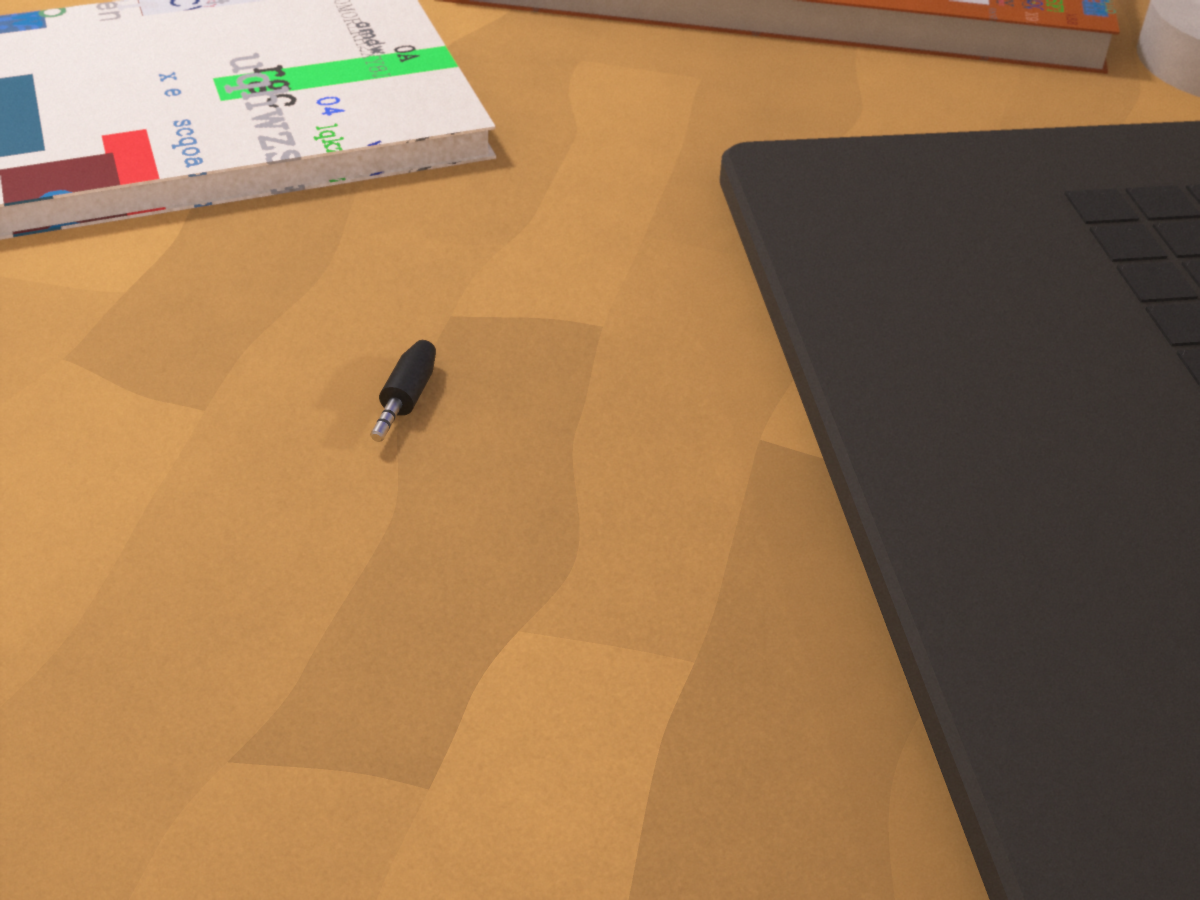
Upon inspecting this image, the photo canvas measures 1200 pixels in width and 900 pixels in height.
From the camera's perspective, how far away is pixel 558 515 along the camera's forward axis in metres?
0.33

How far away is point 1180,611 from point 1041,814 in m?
0.07

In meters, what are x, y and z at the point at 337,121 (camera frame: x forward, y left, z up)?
(0.441, 0.081, 0.101)

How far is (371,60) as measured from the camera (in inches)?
18.55

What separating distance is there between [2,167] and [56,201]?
0.074 feet

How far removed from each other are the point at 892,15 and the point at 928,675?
0.978ft

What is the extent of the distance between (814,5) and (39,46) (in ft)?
0.87

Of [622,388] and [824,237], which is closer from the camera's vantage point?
[622,388]

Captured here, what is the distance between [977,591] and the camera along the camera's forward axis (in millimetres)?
302

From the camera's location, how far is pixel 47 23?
0.48m

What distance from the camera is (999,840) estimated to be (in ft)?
0.84

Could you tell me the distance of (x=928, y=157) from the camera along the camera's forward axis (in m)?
0.43

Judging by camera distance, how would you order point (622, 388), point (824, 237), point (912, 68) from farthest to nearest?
point (912, 68) → point (824, 237) → point (622, 388)

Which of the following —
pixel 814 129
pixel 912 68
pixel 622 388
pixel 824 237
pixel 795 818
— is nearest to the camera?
pixel 795 818

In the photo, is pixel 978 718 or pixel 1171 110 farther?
pixel 1171 110

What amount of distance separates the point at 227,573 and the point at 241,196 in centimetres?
15.4

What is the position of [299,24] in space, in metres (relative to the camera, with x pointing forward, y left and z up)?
(0.489, 0.103, 0.145)

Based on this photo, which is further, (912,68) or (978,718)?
(912,68)

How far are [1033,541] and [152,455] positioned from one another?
20.5 cm

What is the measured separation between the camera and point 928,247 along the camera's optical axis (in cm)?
39.8

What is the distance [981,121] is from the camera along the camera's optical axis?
1.561 feet

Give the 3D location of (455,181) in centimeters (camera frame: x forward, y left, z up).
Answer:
(43.8, 4.4, 8.2)

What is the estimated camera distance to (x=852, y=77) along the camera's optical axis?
19.53 inches
